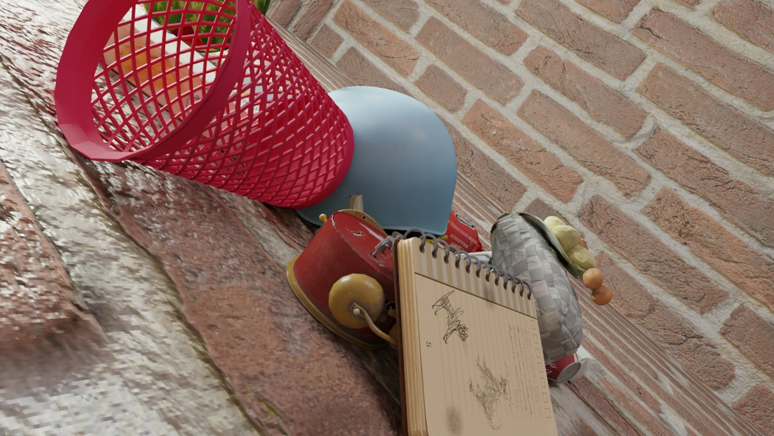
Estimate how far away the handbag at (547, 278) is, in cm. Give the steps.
Edge pixels: (504, 213), (576, 349)
Actual size ≈ 18.5 cm
Size in pixels = √((576 - 504)² + (349 - 213)²) = 154 px
Focal length ≈ 550 px
Distance from the camera = focal length × actual size / size in pixels = 550 × 18.5 / 154 = 66.1 cm
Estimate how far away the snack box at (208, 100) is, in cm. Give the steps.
Edge pixels: (247, 0), (94, 157)
Actual size ≈ 26.4 cm
Size in pixels = √((247 - 94)² + (157 - 0)²) = 219 px
Distance from the camera = focal length × actual size / size in pixels = 550 × 26.4 / 219 = 66.3 cm
